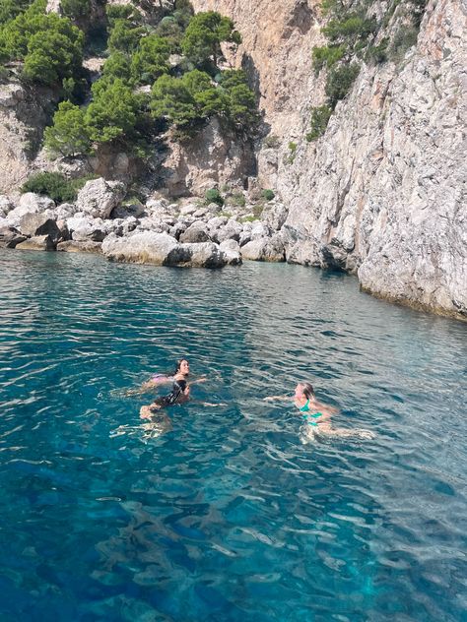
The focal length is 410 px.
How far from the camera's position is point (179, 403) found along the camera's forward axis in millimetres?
9273

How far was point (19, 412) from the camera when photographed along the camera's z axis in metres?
8.45

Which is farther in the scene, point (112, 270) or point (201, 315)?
point (112, 270)

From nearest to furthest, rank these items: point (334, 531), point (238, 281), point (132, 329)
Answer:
point (334, 531) → point (132, 329) → point (238, 281)

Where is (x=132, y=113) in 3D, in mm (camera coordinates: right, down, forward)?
(-15443, -30208, 63375)

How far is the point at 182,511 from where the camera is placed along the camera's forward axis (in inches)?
230

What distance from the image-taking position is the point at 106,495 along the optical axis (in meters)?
6.10

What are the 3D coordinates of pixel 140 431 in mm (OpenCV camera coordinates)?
(-1818, 2357, 8094)

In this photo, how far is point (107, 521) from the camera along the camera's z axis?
5.58m

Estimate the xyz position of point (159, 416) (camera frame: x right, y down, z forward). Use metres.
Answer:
(-1.55, 2.20, 8.62)

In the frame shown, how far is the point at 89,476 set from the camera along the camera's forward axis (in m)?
6.52

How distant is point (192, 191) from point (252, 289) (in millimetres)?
48266

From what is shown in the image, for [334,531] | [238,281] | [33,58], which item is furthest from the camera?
[33,58]

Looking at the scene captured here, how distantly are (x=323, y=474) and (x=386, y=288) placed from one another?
20.7 metres

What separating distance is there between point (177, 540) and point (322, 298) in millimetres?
21362

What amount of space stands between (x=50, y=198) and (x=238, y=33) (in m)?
49.1

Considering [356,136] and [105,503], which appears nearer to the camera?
[105,503]

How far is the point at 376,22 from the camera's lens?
40469mm

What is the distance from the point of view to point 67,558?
194 inches

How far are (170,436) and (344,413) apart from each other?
3.93 meters

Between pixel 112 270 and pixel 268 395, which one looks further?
pixel 112 270

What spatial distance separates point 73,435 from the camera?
7742mm

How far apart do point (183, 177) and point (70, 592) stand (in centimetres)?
7087
